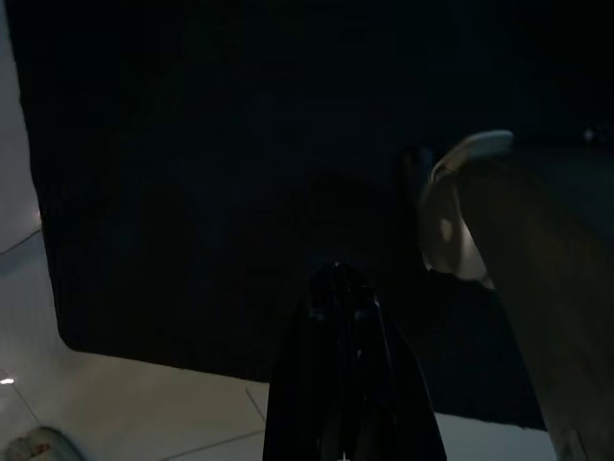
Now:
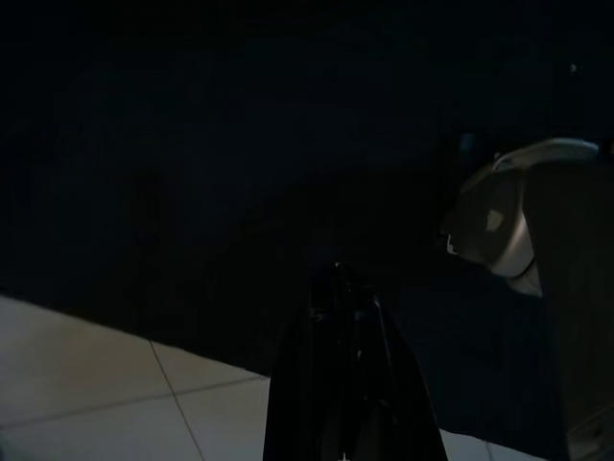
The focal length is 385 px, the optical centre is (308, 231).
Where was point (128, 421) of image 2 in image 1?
out of view
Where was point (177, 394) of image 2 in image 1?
hidden
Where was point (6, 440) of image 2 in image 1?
out of view
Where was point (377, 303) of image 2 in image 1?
on the gripper
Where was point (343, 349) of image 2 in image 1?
on the gripper
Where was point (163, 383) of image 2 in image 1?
[263, 419]
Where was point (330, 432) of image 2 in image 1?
on the gripper
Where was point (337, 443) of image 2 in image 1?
on the gripper
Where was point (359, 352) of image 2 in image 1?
on the gripper
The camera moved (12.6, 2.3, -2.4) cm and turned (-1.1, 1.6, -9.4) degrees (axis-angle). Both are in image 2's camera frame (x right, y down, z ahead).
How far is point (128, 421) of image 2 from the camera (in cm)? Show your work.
In image 1: out of view, so can't triangulate
Depth by eye ≈ 80.3 cm
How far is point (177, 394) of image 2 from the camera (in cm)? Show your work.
In image 1: hidden, so can't triangulate
Depth by eye ≈ 76.2 cm
